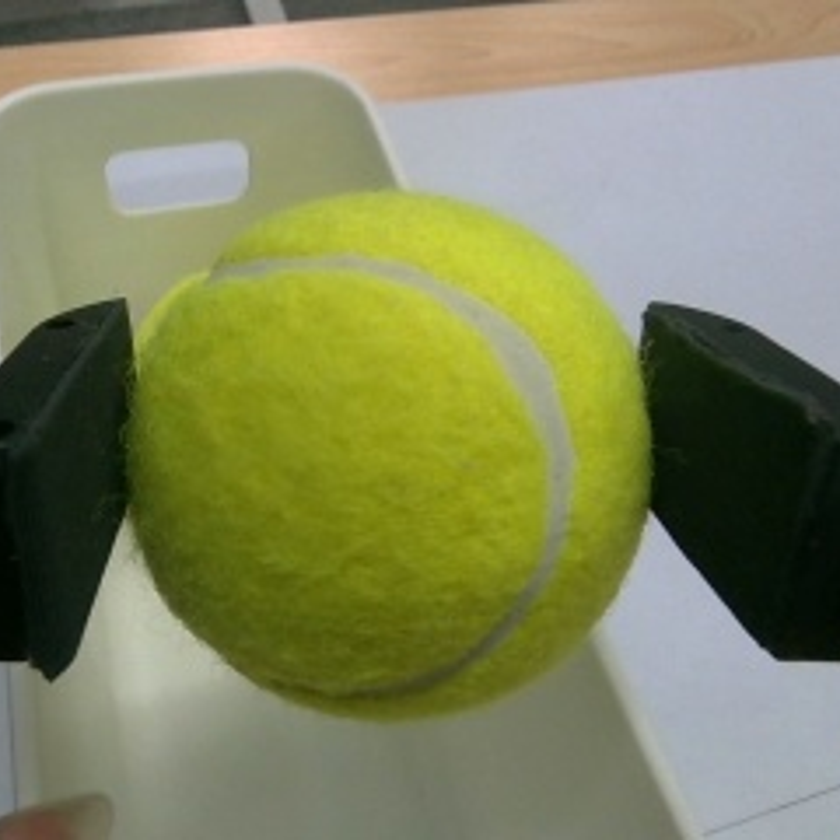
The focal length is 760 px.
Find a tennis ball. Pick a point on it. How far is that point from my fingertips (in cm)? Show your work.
Where the fingertips would meet: at (369, 387), depth ~ 10.8 cm
Tennis ball: at (390, 428), depth ~ 8.3 cm
Ahead = object depth - fingertip depth = 8.3 - 10.8 = -2.5 cm
Right of the fingertips ~ 0.1 cm
Down from the fingertips ~ 0.6 cm
Distance = sqrt(ahead**2 + right**2 + down**2) = sqrt((-2.5)**2 + 0.1**2 + 0.6**2) = 2.6 cm
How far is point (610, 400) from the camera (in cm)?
9.2
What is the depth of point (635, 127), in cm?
35.3
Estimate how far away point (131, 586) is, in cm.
21.6
